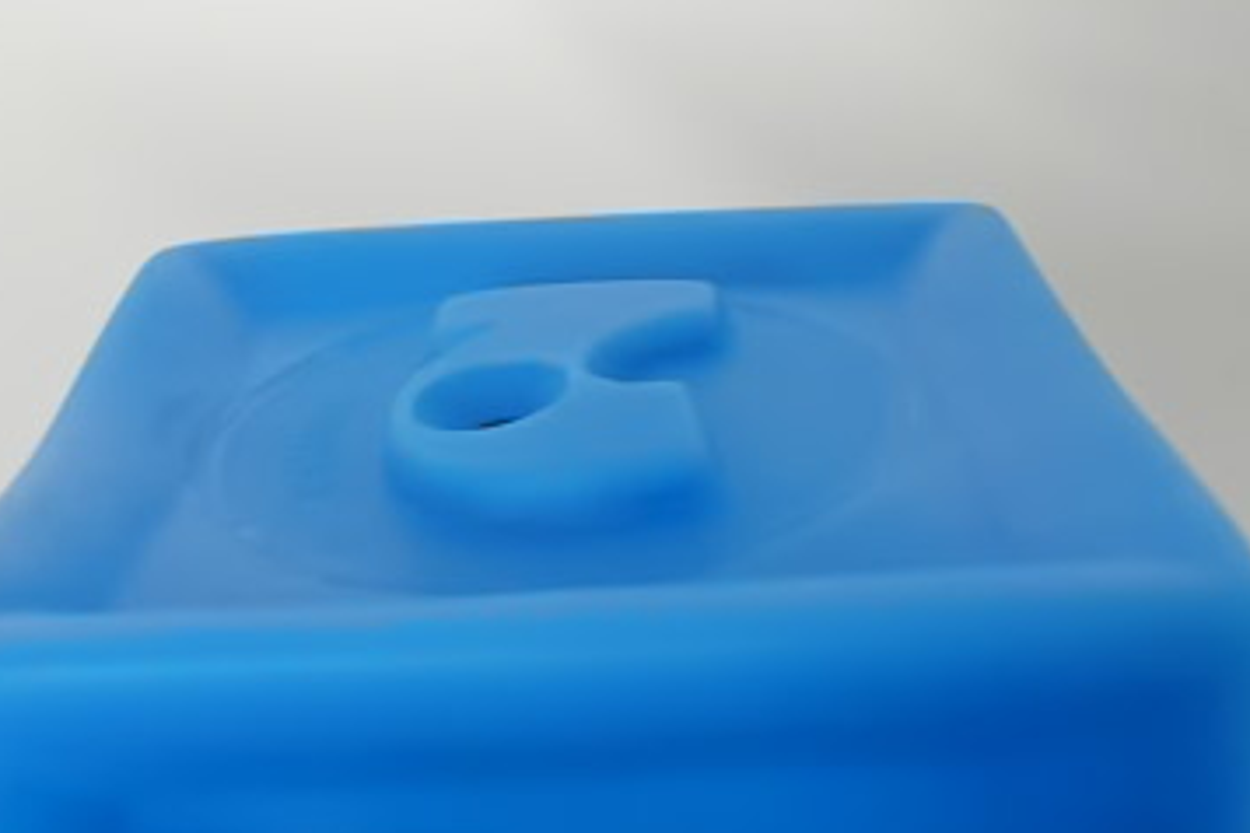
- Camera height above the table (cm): 22
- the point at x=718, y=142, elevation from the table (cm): 0
